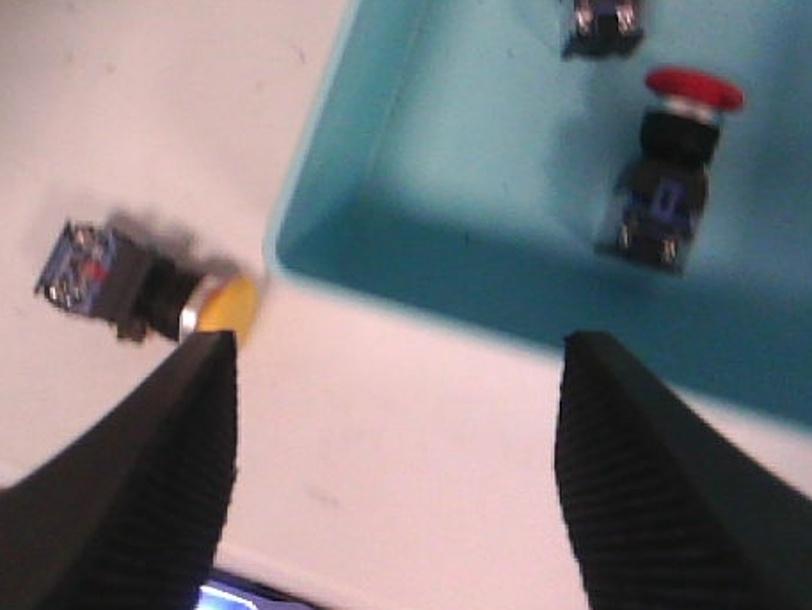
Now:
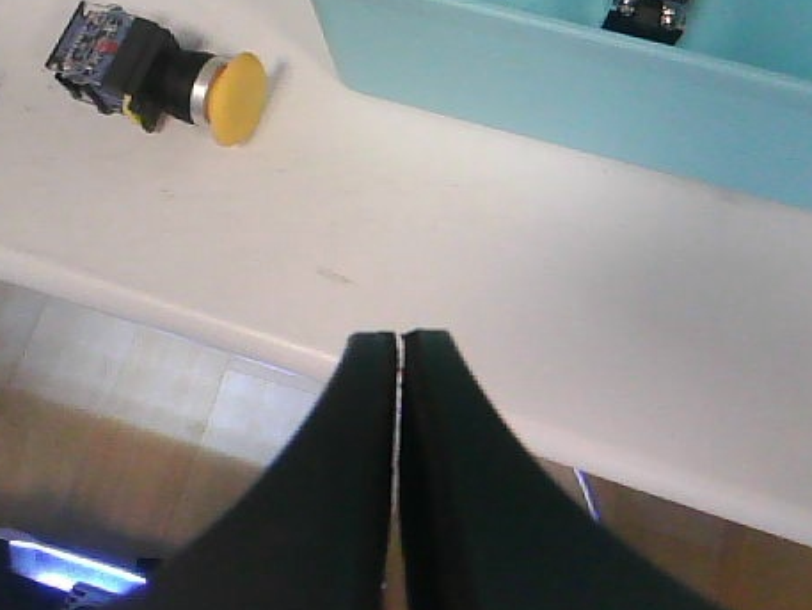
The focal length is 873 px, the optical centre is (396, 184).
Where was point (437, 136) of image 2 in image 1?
[428, 350]
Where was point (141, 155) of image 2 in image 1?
[130, 366]
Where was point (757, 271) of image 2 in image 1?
hidden
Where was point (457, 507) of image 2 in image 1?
on the gripper
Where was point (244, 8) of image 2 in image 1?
[234, 203]
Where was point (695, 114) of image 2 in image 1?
hidden
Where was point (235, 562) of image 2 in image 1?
on the gripper
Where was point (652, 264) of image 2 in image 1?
hidden
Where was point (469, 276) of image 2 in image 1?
[456, 504]
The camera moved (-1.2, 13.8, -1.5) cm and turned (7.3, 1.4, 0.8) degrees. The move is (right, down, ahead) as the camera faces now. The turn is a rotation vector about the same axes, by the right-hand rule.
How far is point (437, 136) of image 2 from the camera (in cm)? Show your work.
In image 1: (428, 350)
Lens distortion: small
With the camera's turn undone = (428, 350) rotated by (-7.3, -1.4, -0.8) degrees = (411, 468)
Parallax in y = 468 - 136 = 332 px
Pixels from centre = 468 - 184 = 284 px
Depth = (focal length · move down - pixels from centre · move ahead) / parallax = (873 · 13.8 - 284 · (-1.5)) / 332 = (12047.4 - (-426)) / 332 = 12473.4 / 332 = 37.6 cm
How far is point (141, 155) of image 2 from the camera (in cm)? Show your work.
In image 1: (130, 366)
Lens distortion: small
With the camera's turn undone = (130, 366) rotated by (-7.3, -1.4, -0.8) degrees = (100, 492)
Parallax in y = 492 - 155 = 337 px
Pixels from centre = 492 - 184 = 308 px
Depth = (focal length · move down - pixels from centre · move ahead) / parallax = (873 · 13.8 - 308 · (-1.5)) / 337 = (12047.4 - (-462)) / 337 = 12509.4 / 337 = 37.1 cm
